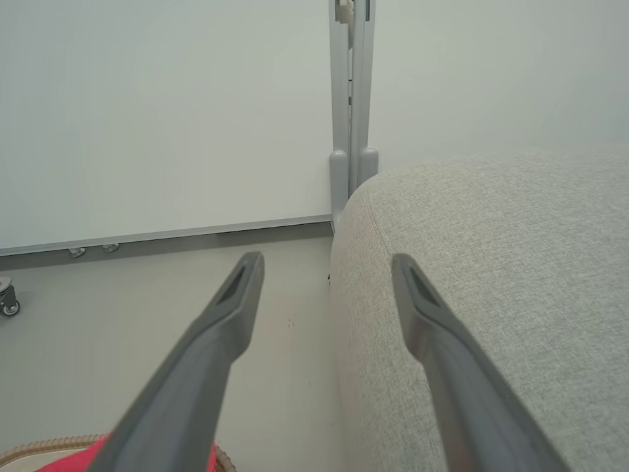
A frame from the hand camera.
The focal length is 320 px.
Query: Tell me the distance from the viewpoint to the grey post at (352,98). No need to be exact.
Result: 62 cm
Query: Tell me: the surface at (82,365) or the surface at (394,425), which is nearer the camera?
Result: the surface at (394,425)
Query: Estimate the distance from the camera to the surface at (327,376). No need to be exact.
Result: 53 cm
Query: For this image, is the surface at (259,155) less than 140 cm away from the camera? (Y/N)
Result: Y
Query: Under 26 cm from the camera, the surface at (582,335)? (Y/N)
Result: Y
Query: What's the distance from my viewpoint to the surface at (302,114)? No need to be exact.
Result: 63 cm
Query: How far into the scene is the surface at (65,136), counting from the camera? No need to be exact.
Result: 60 cm
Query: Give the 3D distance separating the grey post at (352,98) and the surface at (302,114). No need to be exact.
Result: 10 cm
